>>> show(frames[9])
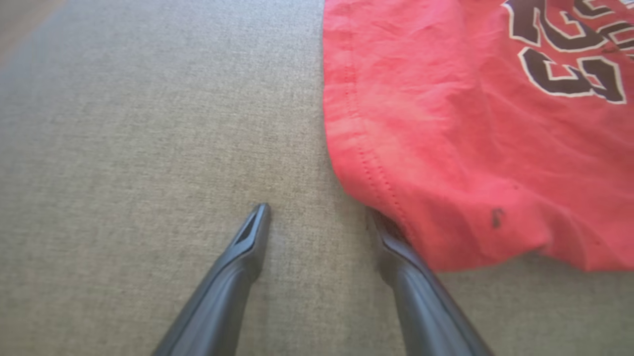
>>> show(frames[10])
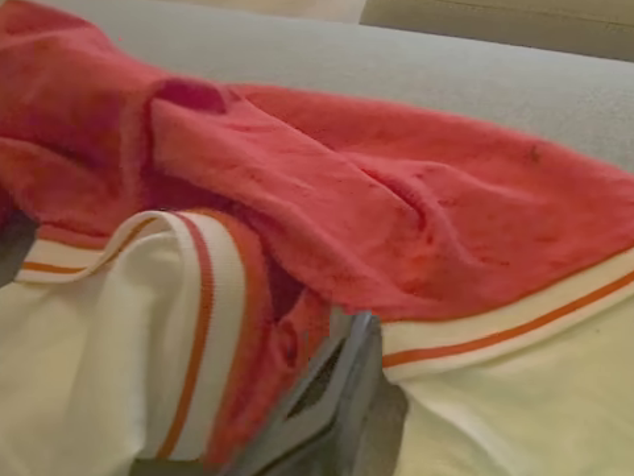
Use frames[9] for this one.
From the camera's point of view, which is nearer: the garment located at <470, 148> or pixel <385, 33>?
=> garment located at <470, 148>
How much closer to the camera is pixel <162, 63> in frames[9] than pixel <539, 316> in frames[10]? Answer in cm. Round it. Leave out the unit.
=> 7
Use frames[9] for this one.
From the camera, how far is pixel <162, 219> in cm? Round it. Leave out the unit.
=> 9
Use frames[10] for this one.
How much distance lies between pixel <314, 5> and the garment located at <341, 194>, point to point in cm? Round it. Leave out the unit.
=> 143
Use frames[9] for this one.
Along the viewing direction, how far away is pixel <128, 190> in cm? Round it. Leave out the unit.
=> 10
